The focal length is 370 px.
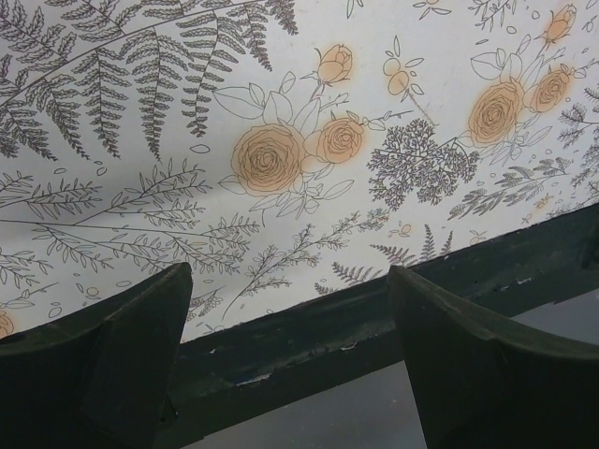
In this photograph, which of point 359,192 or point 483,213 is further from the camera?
point 483,213

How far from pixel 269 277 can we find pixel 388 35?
15.3 centimetres

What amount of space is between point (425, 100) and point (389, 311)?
17.2cm

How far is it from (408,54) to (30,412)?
20.2 cm

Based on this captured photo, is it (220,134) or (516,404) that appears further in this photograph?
(220,134)

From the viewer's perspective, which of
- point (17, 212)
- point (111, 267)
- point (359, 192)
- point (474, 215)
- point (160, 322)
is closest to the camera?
point (160, 322)

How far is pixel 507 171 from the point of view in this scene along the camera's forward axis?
25.8cm

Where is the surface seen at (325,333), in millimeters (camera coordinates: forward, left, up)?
(290, -26, -84)

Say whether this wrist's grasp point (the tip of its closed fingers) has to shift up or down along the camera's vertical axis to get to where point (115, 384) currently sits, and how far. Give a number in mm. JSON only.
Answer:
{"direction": "down", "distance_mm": 19}

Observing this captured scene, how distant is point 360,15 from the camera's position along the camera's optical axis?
169 mm

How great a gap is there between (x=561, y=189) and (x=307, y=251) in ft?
0.71

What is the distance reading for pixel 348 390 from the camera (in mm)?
351

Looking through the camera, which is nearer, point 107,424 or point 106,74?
point 107,424

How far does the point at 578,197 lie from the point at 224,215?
0.30m

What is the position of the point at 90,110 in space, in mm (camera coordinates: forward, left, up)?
(154, 86, 50)

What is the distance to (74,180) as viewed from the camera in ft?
0.55

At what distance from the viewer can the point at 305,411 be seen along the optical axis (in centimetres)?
34.6

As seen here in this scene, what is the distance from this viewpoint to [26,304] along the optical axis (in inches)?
7.58

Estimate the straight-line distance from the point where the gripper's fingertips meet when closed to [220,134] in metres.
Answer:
0.08

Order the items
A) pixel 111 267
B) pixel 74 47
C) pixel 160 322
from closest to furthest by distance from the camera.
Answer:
1. pixel 160 322
2. pixel 74 47
3. pixel 111 267

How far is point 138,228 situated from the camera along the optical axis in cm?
19.0

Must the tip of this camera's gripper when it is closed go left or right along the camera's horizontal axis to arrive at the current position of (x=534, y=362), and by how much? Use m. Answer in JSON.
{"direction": "right", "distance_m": 0.042}

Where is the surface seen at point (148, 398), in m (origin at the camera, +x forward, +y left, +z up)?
(0.106, 0.042, -0.050)

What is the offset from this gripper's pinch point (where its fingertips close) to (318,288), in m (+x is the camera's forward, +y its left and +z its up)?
(0.110, -0.020, -0.025)

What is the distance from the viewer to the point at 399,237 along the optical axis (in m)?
0.26

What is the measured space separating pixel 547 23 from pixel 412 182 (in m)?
0.11

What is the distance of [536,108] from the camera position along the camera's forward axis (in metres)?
0.23
